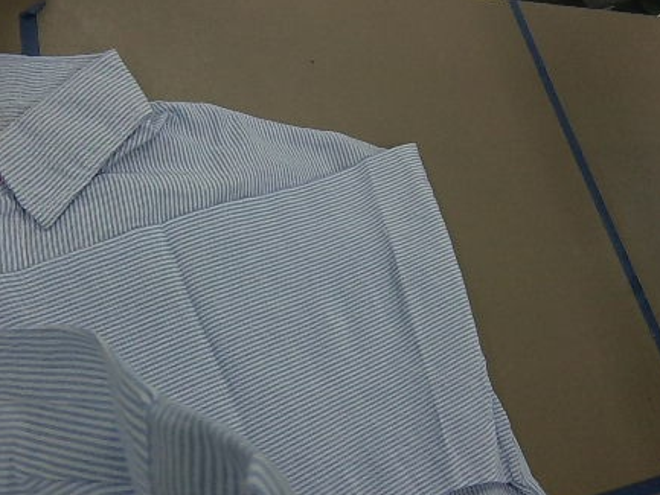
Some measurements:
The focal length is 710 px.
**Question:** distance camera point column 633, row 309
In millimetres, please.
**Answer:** 516 millimetres

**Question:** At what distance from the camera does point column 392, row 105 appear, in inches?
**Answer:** 20.0 inches

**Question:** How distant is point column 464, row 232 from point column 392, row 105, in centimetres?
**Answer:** 10.4 centimetres

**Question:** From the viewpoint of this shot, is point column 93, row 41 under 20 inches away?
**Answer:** Yes

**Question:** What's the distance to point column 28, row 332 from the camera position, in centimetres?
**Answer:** 32.1 centimetres

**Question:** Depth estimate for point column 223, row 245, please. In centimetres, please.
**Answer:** 40.0 centimetres

